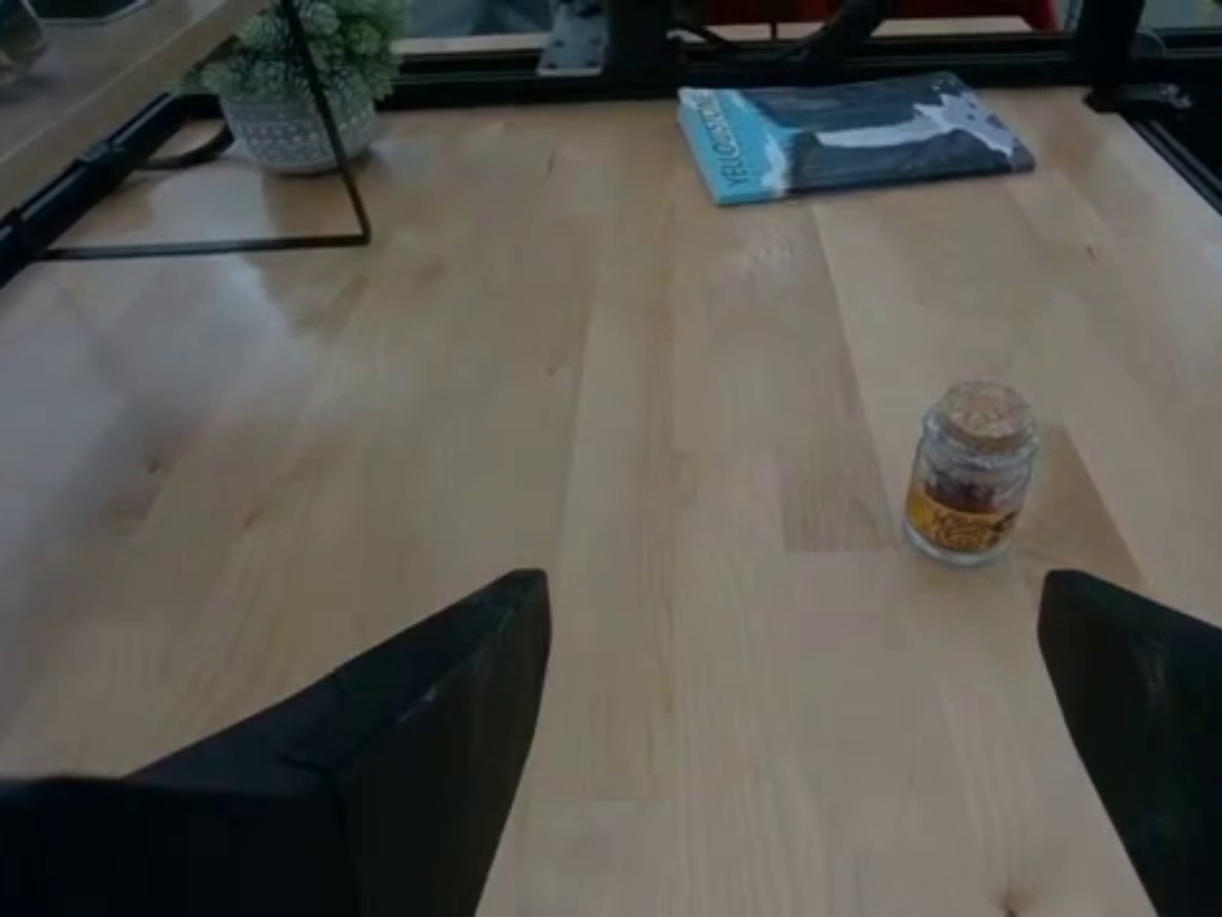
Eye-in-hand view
Checking the blue booklet against the small cork-topped spice jar, the farther from the camera turns out to be the blue booklet.
The small cork-topped spice jar is approximately 3.8cm in width.
Lengthwise, the small cork-topped spice jar comes in at around 6.5cm.
